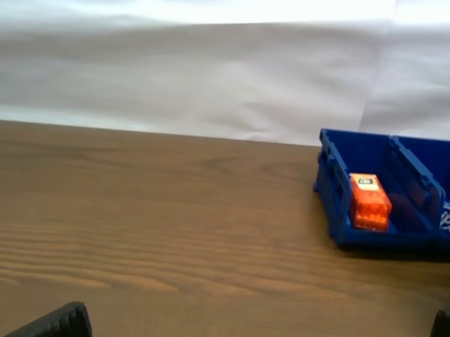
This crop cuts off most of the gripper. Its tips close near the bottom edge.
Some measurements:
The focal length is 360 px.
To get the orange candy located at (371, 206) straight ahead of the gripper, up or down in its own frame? Down.
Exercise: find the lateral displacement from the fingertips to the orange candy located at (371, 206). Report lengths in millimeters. 116 mm right.
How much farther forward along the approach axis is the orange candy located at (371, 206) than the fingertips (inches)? 11.5 in.
